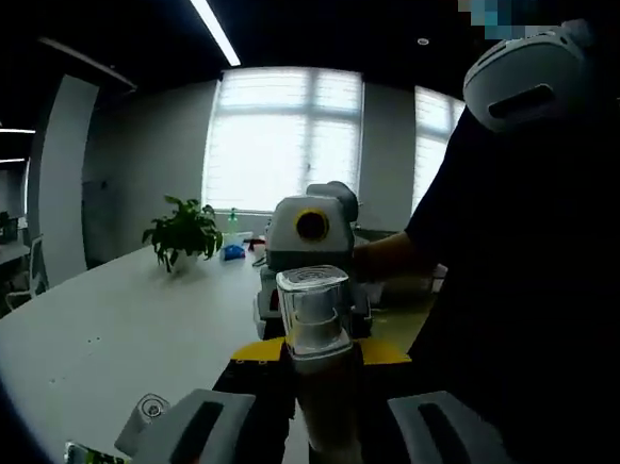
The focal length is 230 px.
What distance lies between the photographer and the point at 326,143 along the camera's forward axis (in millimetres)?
2355

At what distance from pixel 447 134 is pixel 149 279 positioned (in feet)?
10.801

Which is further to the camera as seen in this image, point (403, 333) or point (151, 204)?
point (151, 204)

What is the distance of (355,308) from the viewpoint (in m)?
0.158

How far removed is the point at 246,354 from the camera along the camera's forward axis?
0.303 ft

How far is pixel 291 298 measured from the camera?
98 millimetres

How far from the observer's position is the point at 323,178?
2.415m

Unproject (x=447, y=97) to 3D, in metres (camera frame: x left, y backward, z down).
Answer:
(-1.836, -2.232, -1.866)

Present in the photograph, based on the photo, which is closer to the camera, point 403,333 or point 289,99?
point 403,333

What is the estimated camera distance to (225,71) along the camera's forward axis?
2176 millimetres

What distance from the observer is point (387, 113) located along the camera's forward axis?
7.429 feet

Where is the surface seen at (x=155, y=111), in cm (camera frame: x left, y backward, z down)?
(209.0, -215.3, -162.1)

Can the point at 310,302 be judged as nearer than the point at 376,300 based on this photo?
Yes

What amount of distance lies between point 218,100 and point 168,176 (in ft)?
3.579

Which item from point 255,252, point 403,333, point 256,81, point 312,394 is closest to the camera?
point 312,394

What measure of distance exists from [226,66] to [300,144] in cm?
150.8

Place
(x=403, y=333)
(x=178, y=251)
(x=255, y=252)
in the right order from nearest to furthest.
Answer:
1. (x=178, y=251)
2. (x=255, y=252)
3. (x=403, y=333)

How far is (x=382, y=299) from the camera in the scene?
7.516 ft

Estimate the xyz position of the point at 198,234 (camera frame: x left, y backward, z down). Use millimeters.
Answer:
(499, -924, 9)

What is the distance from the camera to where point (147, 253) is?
1180 millimetres

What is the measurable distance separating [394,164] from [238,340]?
2403 mm

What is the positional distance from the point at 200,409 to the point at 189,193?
8.958ft

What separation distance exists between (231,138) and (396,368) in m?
2.690
